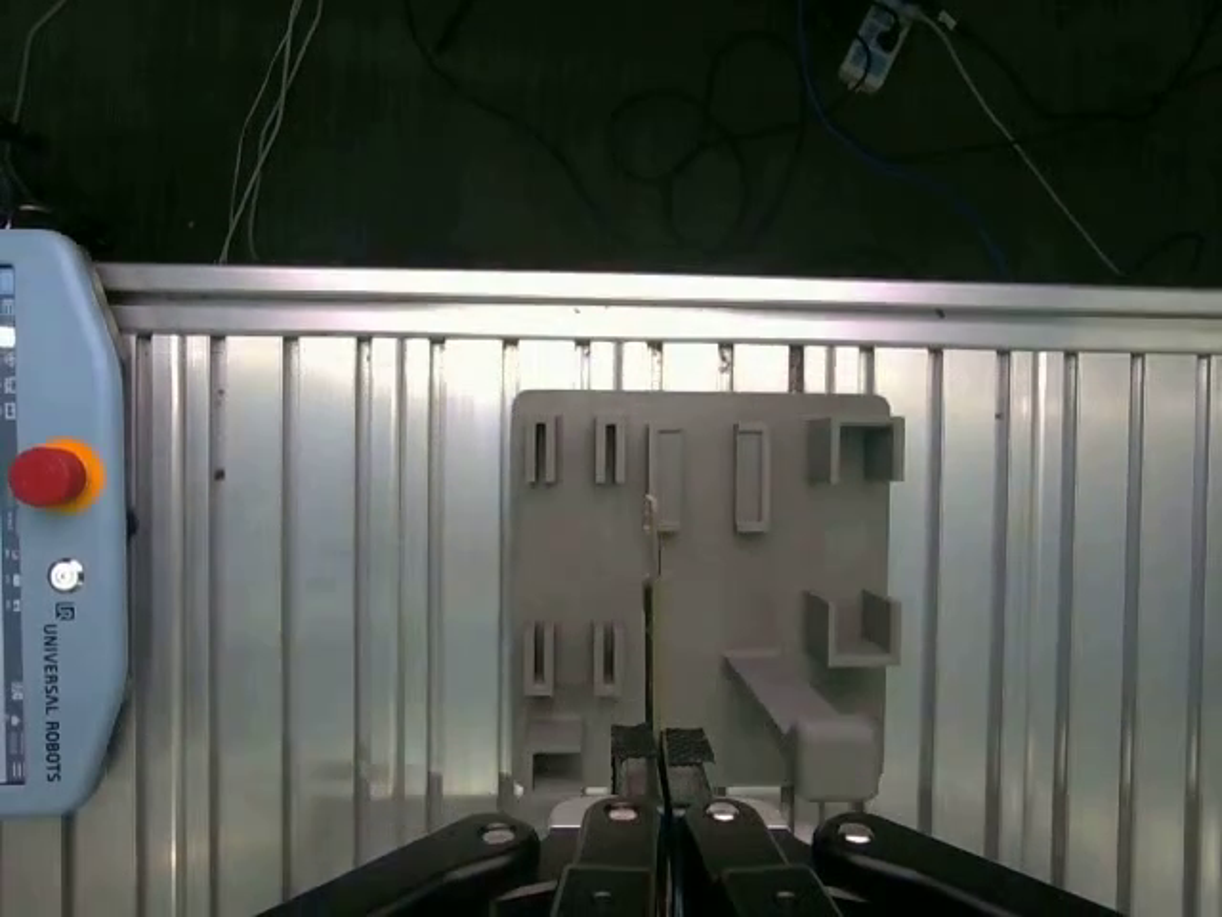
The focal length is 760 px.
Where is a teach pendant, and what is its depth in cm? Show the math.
Location: (58, 633)
Edge pixels: (63, 237), (63, 814)
Span in pixels = 814 - 237 = 577 px
Real span ≈ 29.0 cm
Depth = focal length · real span / span in pixels = 760 · 29.0 / 577 = 38.2 cm
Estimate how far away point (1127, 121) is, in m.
1.28
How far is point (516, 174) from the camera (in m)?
1.23
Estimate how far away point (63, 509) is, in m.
0.37
